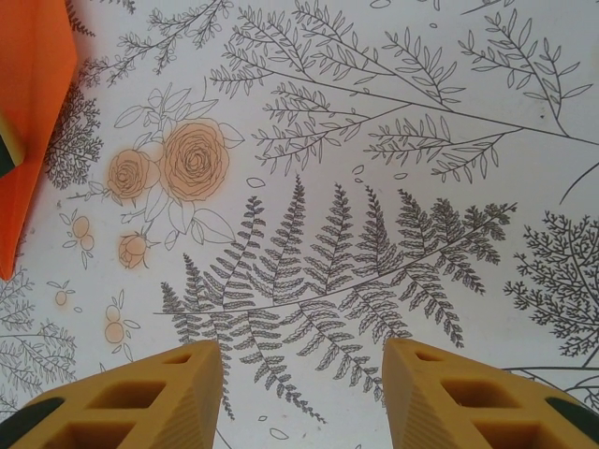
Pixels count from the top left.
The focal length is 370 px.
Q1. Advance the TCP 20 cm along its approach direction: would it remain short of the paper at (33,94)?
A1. No

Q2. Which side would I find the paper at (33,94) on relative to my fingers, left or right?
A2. Left

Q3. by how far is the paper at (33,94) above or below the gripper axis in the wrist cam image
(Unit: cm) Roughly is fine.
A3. 5 cm up

